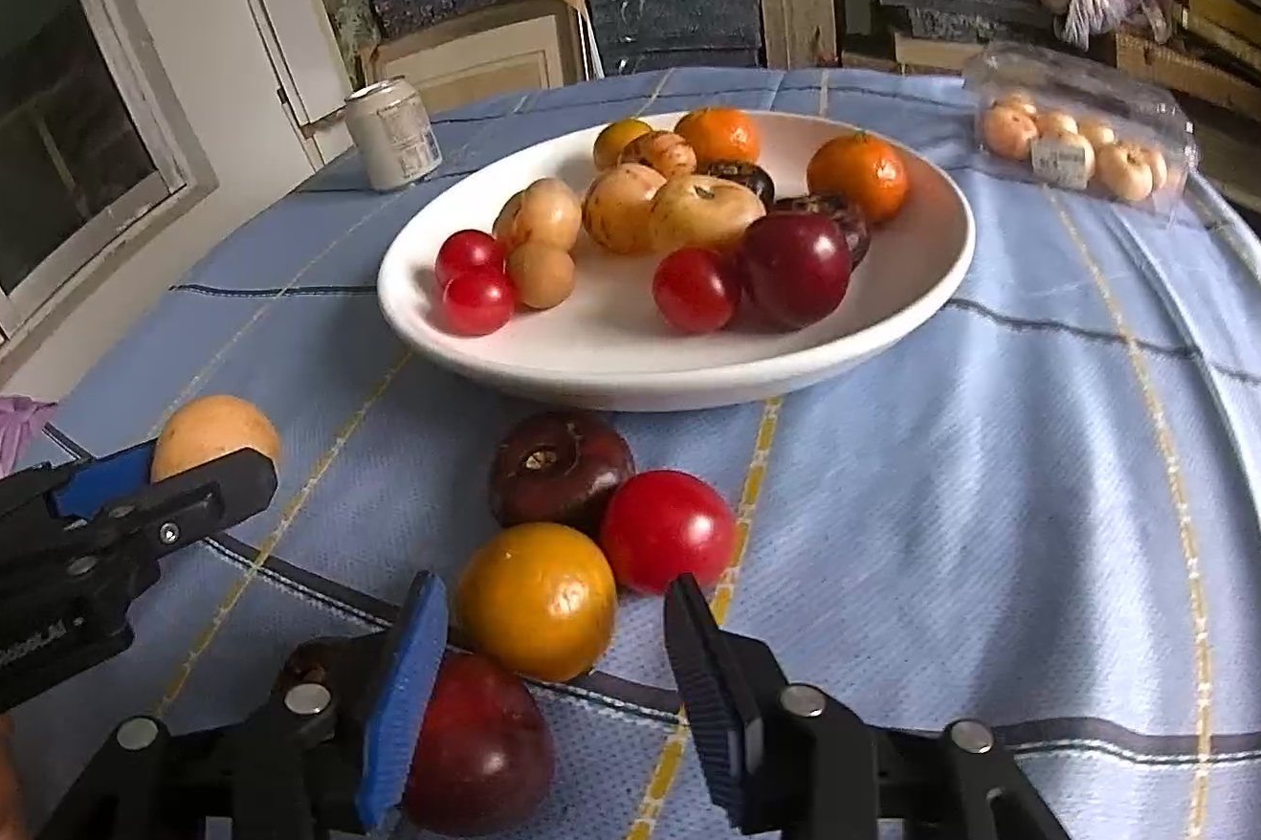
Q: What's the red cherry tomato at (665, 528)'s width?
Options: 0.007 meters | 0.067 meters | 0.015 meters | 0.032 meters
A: 0.032 meters
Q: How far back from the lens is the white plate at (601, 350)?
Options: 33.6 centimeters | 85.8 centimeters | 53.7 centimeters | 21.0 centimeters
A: 21.0 centimeters
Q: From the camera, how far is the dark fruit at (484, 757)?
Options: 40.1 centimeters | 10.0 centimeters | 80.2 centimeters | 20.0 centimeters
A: 10.0 centimeters
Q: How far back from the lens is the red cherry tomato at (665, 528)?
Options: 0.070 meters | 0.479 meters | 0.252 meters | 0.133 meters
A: 0.133 meters
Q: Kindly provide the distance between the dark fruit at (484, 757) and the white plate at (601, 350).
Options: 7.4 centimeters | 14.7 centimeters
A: 14.7 centimeters
